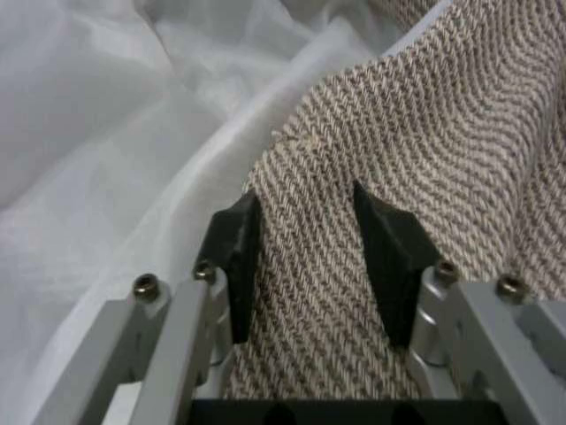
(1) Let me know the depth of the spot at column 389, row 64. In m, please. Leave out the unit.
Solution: 0.133
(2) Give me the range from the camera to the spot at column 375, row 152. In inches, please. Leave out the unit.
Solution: 5.3
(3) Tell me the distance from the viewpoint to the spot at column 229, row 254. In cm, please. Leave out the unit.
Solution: 9.5
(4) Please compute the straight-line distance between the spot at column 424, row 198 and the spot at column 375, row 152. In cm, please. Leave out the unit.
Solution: 2.7
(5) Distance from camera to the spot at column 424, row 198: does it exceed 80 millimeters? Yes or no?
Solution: yes
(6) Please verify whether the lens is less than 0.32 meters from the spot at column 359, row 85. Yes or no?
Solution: yes
